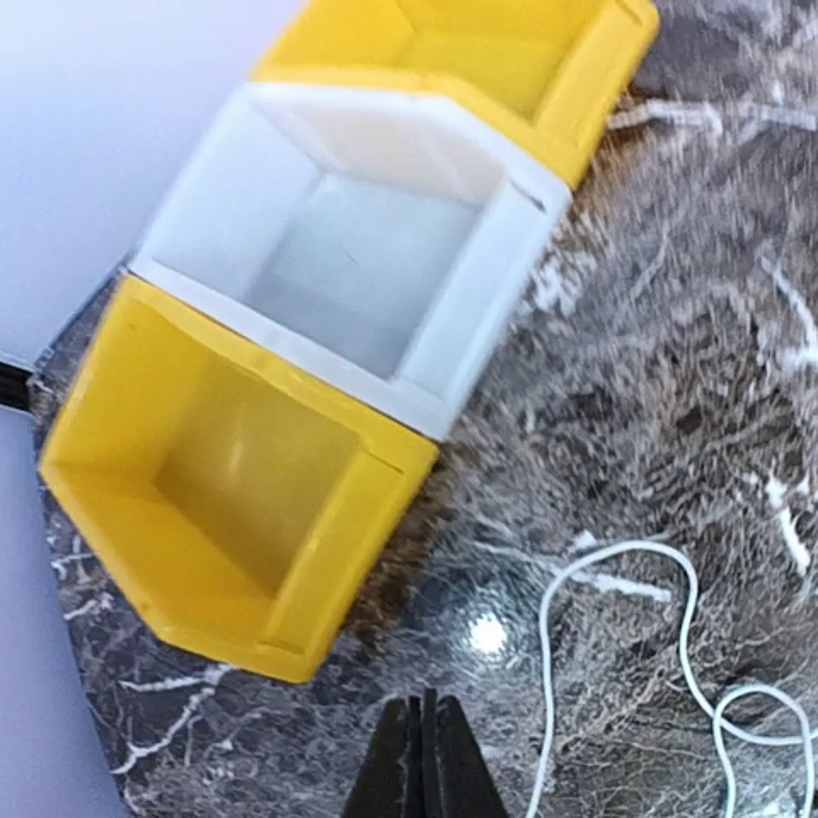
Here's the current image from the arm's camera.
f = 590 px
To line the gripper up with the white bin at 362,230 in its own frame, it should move 3.0 cm left and 5.2 cm up.
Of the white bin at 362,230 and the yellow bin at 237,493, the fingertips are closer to the yellow bin.
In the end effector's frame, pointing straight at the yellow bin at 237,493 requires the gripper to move down.
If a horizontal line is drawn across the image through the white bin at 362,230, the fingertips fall below it.
